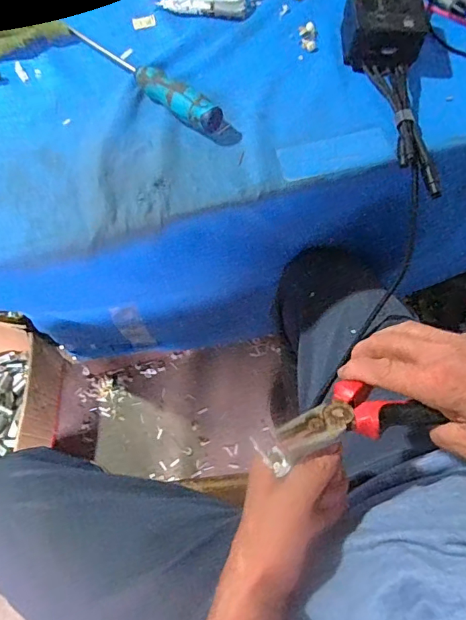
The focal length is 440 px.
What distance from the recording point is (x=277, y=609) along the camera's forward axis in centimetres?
30.3

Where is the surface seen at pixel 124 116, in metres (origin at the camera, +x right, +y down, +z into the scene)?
(-0.111, -0.198, 0.454)

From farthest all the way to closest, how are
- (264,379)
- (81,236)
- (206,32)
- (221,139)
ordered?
1. (264,379)
2. (206,32)
3. (221,139)
4. (81,236)

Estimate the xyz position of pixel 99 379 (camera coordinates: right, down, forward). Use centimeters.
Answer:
(-29.9, 15.5, 99.7)

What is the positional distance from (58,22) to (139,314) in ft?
1.258

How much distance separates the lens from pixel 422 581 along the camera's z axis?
0.265 m

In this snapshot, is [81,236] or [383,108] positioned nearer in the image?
[81,236]

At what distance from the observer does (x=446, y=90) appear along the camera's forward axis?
0.470 m

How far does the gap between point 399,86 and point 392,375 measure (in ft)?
1.089

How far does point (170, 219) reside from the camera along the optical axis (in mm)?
414

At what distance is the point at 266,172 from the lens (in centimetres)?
43.0

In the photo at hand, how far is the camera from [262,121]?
17.86 inches

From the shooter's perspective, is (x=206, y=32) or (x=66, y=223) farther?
(x=206, y=32)

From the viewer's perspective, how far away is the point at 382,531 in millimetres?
313

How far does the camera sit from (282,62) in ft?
1.595

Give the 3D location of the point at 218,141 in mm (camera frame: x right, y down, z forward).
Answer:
(-15, -169, 444)

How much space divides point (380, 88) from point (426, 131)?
0.070m

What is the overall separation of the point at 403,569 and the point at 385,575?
0.012 meters

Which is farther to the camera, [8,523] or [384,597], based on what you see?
[8,523]

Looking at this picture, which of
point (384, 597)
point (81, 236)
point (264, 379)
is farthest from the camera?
point (264, 379)

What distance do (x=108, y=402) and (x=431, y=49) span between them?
847 mm

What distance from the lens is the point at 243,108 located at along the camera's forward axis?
1.504 feet

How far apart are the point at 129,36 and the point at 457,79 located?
0.363m
